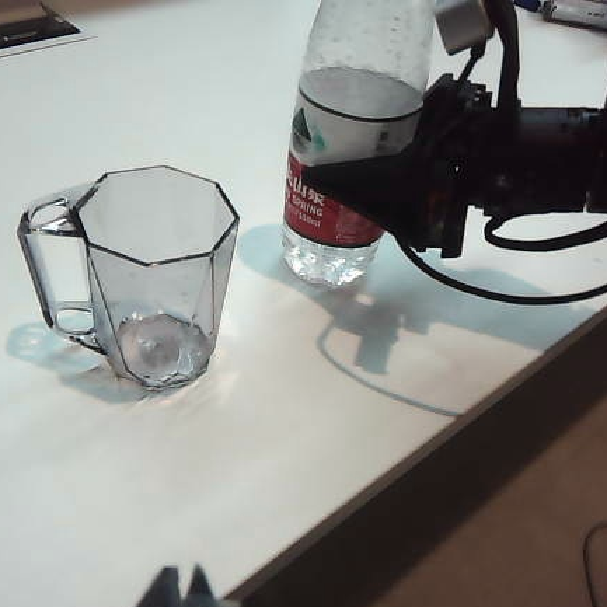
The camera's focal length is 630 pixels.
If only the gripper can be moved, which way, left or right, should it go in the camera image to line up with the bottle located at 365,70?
Right.
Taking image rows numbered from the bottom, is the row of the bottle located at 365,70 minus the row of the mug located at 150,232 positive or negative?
Positive.
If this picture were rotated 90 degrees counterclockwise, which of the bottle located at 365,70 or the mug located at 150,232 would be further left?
The bottle.
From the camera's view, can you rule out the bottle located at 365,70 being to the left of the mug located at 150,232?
Yes.
